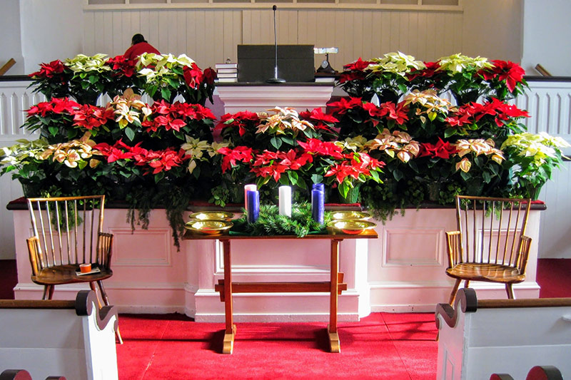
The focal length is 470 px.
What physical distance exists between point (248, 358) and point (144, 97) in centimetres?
328

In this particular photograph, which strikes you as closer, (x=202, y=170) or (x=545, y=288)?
(x=202, y=170)

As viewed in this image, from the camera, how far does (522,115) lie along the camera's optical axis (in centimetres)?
310

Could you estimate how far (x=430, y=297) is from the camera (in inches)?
132

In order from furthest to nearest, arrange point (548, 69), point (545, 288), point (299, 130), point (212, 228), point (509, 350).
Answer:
point (548, 69)
point (545, 288)
point (299, 130)
point (212, 228)
point (509, 350)

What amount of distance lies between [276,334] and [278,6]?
561cm

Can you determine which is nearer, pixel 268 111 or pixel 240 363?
pixel 240 363

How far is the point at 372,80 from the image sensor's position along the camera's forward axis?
3.24 m

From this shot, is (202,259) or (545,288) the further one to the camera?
(545,288)

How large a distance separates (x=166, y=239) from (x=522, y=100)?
12.2ft

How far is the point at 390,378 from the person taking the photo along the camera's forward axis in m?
2.51

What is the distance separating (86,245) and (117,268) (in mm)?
296

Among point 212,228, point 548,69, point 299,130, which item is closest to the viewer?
point 212,228

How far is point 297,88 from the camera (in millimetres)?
3197

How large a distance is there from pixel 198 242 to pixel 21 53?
4.38m

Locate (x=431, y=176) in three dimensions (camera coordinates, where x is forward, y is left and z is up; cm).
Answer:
(322, -99, 9)

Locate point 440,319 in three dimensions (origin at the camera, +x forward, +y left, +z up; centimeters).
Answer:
(190, -62, -52)

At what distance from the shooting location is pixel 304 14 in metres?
7.25

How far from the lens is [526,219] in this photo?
3006 millimetres

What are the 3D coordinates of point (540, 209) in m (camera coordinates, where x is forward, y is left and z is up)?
(3.23, -1.73, -0.14)

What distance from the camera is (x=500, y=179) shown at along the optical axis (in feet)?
10.6

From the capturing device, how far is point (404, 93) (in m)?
3.24

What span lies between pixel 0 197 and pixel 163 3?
12.7 feet
